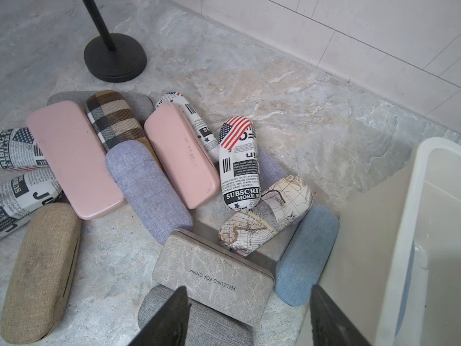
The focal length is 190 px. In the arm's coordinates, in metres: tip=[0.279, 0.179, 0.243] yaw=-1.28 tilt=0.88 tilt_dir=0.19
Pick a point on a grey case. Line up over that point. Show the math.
Grey case: at (212, 279)
Going straight down, the gripper lands at: (230, 281)
Error right in the picture ≈ -0.025 m
Error up in the picture ≈ 0.001 m
Picture right, in the arm's axes = (cos(yaw), sin(yaw)) = (cos(-1.28), sin(-1.28)) = (0.287, -0.958)
Picture up, in the arm's axes = (-sin(yaw), cos(yaw)) = (0.958, 0.287)
Move = error right · picture right + error up · picture up = -0.025 · (0.287, -0.958) + 0.001 · (0.958, 0.287) = (-0.006, 0.024) m
Goal = tip + move = (0.279, 0.179) + (-0.006, 0.024) = (0.273, 0.203) m
Length of the move = √((-0.006)² + 0.024²) = 0.025 m
Already lined up (within 0.02 m)? 0.025 ≥ 0.02, so no
